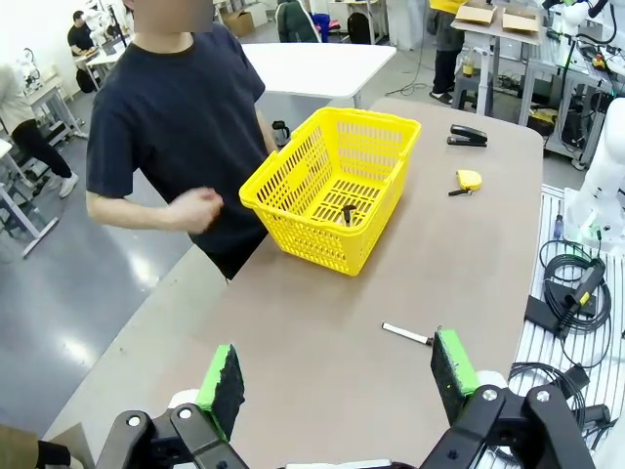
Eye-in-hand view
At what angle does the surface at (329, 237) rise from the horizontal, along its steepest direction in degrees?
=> 75 degrees
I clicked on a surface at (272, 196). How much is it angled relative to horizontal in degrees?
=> 78 degrees
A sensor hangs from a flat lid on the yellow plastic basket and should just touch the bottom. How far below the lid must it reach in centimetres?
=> 18.4 cm
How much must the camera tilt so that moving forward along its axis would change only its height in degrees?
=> 42 degrees
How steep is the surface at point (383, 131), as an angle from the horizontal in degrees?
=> 85 degrees
